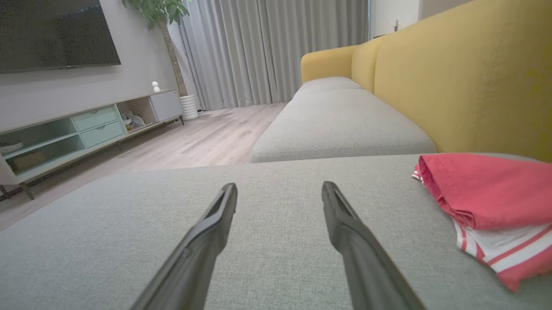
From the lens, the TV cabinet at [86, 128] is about 1790 millimeters away.
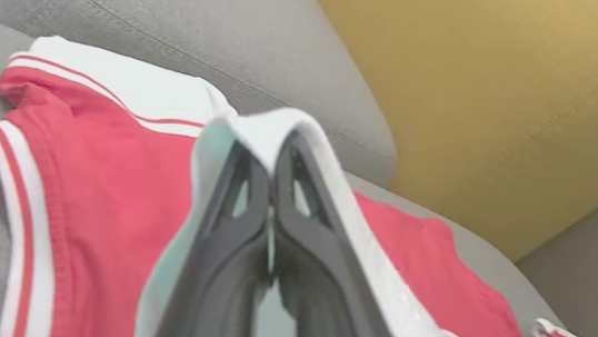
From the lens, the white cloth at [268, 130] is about 97 millimeters away.
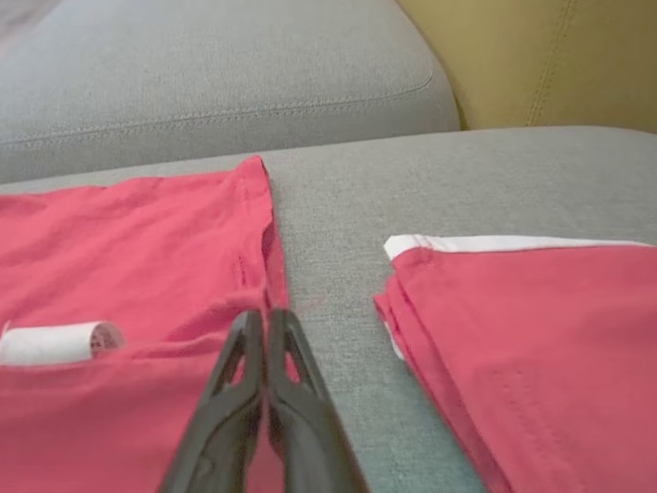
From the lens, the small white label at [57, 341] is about 116 millimeters away.
